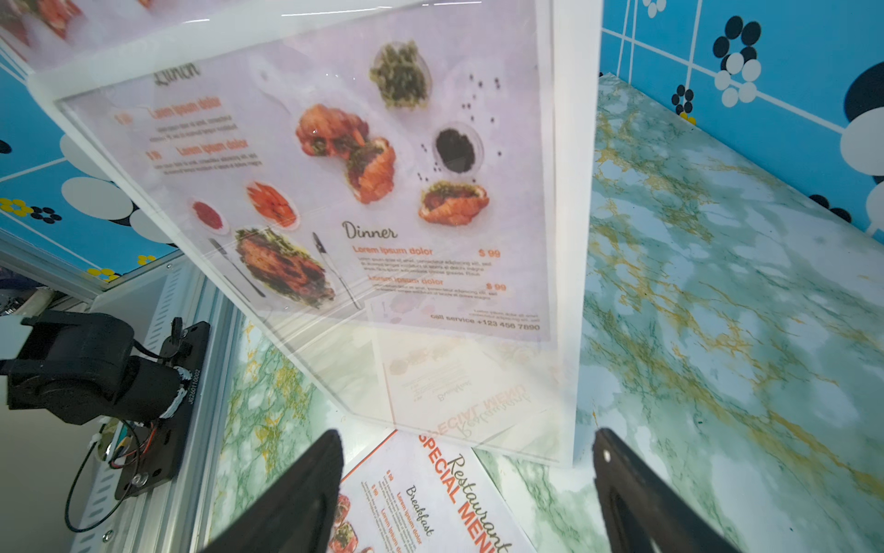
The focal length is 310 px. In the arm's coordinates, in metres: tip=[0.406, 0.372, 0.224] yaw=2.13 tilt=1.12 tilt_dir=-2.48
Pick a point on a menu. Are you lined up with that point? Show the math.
Menu: pixel (419, 500)
Spot straight below the gripper: (511, 492)
Error right in the picture ≈ -0.082 m
Error up in the picture ≈ -0.004 m
Picture right, in the arm's axes = (cos(yaw), sin(yaw)) = (cos(2.13), sin(2.13)) = (-0.531, 0.848)
Picture up, in the arm's axes = (-sin(yaw), cos(yaw)) = (-0.848, -0.531)
Move = error right × picture right + error up × picture up = -0.082 × (-0.531, 0.848) + (-0.004) × (-0.848, -0.531) = (0.047, -0.067) m
New position = tip + move = (0.406, 0.372) + (0.047, -0.067) = (0.453, 0.305) m
Length of the move = √(0.047² + (-0.067)²) = 0.082 m
Lined up (within 0.02 m)? 0.082 ≥ 0.02, so no
